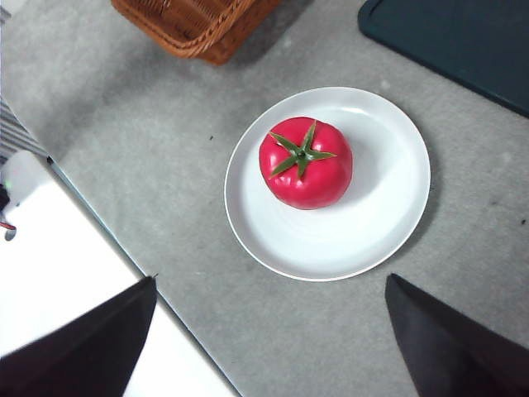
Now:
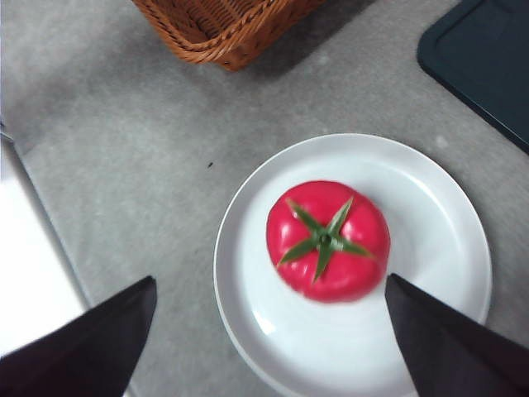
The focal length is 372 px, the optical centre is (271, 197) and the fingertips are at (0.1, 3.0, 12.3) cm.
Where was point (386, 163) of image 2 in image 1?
[346, 106]
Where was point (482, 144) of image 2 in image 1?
[415, 79]
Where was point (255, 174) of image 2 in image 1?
[248, 132]
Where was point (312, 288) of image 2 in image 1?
[297, 190]
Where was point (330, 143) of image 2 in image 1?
[301, 100]
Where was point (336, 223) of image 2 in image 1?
[307, 142]
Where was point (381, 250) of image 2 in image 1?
[344, 156]
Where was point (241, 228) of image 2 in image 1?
[243, 172]
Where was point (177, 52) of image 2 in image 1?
[172, 52]
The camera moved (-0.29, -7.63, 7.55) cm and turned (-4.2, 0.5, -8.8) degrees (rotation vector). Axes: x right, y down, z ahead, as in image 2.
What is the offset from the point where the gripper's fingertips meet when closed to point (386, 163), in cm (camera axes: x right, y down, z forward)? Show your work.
Match in image 1: (346, 106)
Lens distortion: small
With the camera's turn undone = (346, 106) rotated by (4.2, -0.5, 8.8) degrees = (359, 89)
Parallax in y = 89 - 163 = -74 px
Pixels from centre = 89 - 197 = -108 px
Depth = (focal length × move down - pixels from centre × move ahead) / parallax = (372 × (-7.63) - (-108) × 7.55) / (-74) = (-2838.36 - (-815.4)) / (-74) = -2022.96 / (-74) = 27.3 cm
Right of the camera = (x - centre x) × depth / focal length = (386 - 271) × 27.3 / 372 = 8.4 cm
Down from the camera = (y - centre y) × depth / focal length = (163 - 197) × 27.3 / 372 = -2.5 cm
From the fingertips = (right, down, depth) - fingertips = (8.4, -2.5, 27.3) - (0.1, 3.0, 12.3) = (8.3, -5.5, 15.0) cm
Would the fingertips close on that exact spot? no
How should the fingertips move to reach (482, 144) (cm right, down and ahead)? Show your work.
Match in image 1: (415, 79)
Lens distortion: small
With the camera's turn undone = (415, 79) rotated by (4.2, -0.5, 8.8) degrees = (434, 73)
Parallax in y = 73 - 144 = -71 px
Pixels from centre = 73 - 197 = -124 px
Depth = (focal length × move down - pixels from centre × move ahead) / parallax = (372 × (-7.63) - (-124) × 7.55) / (-71) = (-2838.36 - (-936.2)) / (-71) = -1902.16 / (-71) = 26.8 cm
Right of the camera = (x - centre x) × depth / focal length = (482 - 271) × 26.8 / 372 = 15.2 cm
Down from the camera = (y - centre y) × depth / focal length = (144 - 197) × 26.8 / 372 = -3.8 cm
From the fingertips = (right, down, depth) - fingertips = (15.2, -3.8, 26.8) - (0.1, 3.0, 12.3) = (15.1, -6.8, 14.5) cm
Would the fingertips close on that exact spot? no
